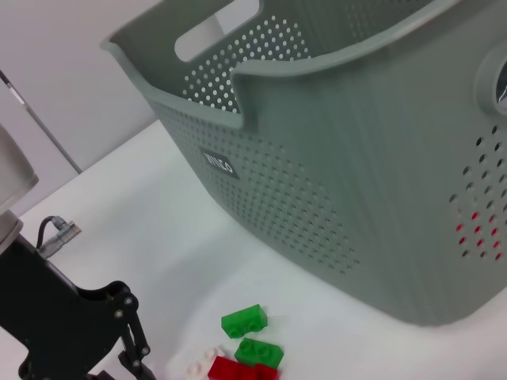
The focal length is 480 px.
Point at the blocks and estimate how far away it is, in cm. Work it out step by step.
Location: (244, 321)
Edge pixels: (224, 330), (266, 314)
Span in pixels = sqrt((266 - 224)^2 + (330 - 314)^2) = 45 px
Actual span: about 3.4 cm
Depth = focal length * actual span / span in pixels = 480 * 3.4 / 45 = 36.3 cm
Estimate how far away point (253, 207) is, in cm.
36.7
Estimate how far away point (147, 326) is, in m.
0.42
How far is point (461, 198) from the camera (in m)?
0.24
